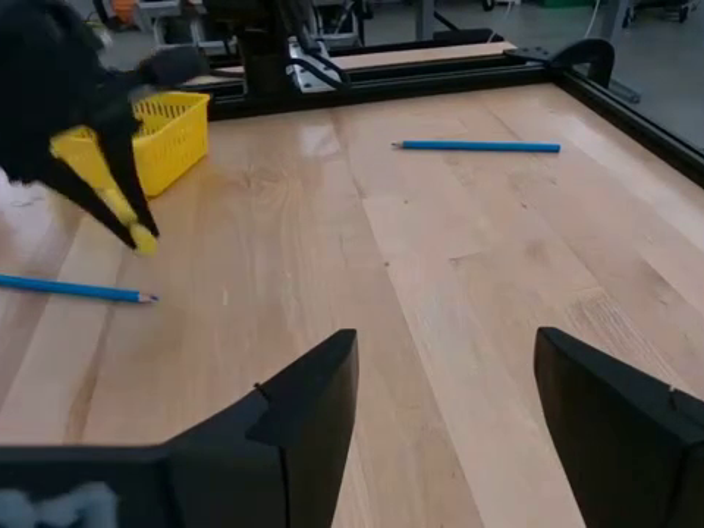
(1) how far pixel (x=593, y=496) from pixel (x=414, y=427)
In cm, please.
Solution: 17.7 centimetres
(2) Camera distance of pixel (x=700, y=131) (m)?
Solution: 2.255 metres
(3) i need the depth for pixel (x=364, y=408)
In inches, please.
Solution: 10.2 inches
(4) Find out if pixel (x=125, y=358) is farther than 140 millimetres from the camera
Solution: yes
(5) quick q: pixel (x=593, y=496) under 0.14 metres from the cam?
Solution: yes
